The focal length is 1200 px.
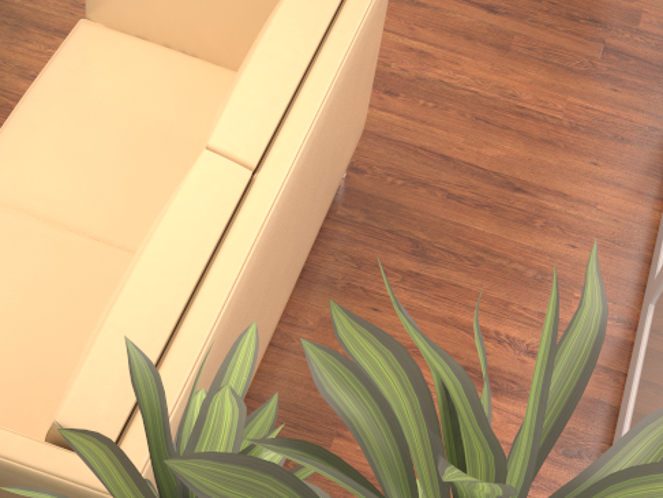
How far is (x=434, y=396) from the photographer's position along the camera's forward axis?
340cm

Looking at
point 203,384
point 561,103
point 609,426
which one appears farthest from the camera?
point 561,103

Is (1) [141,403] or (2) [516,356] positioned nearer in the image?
(1) [141,403]

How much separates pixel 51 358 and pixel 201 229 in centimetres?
54

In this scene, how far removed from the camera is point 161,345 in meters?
2.40

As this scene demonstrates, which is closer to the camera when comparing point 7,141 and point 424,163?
point 7,141

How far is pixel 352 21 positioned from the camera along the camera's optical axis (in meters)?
3.17

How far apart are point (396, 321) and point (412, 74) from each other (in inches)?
43.3

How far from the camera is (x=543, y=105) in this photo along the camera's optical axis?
14.0ft

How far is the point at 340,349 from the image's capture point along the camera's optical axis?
347 cm

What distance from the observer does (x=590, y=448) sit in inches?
132

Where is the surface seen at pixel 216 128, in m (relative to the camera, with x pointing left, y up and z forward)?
(0.26, 0.27, 2.80)

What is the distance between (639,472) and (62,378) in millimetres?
2010

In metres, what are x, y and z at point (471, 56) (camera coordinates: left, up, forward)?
(-0.50, 0.67, 4.40)

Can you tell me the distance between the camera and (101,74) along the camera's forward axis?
347 cm

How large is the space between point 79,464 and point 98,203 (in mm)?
1089

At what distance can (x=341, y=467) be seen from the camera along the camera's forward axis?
3.59 ft

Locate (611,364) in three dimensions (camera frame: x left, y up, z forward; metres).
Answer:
(-0.83, -0.34, 3.56)

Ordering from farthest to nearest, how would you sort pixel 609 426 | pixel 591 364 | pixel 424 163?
pixel 424 163
pixel 609 426
pixel 591 364

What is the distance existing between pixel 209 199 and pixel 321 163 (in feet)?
1.80

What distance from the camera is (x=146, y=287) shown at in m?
2.47

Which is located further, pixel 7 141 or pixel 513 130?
pixel 513 130

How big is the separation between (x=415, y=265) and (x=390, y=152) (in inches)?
19.1
